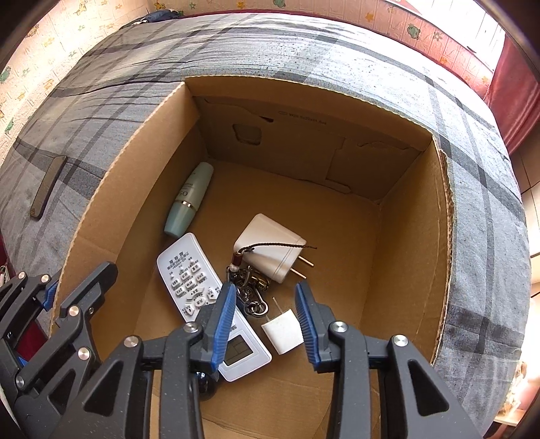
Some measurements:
The spot at x=382, y=321 closer than the keychain at x=251, y=291?
A. Yes B. No
A.

Calculate the distance from the large white plug adapter at x=270, y=250 to the open cardboard box at x=142, y=189.
A. 7.7 cm B. 5.3 cm C. 16.4 cm D. 11.3 cm
D.

How far is the green bottle at x=189, y=199 from me, looking through this camera?
A. 30.0 cm B. 19.3 cm
B.

Quick one: depth of the white remote at x=189, y=269?
A. 16.9 cm B. 8.7 cm C. 4.4 cm
A.

Which of the large white plug adapter at x=270, y=250 and the open cardboard box at x=142, y=189 is the camera farther from?
A. the large white plug adapter B. the open cardboard box
A.

Of the spot at x=282, y=339 and the spot at x=334, y=348, which is a longer way from the camera?
A. the spot at x=282, y=339 B. the spot at x=334, y=348
A.

What's the camera's distance to the small white plug at x=284, y=330?
A. 27.7 cm B. 14.8 cm
B.

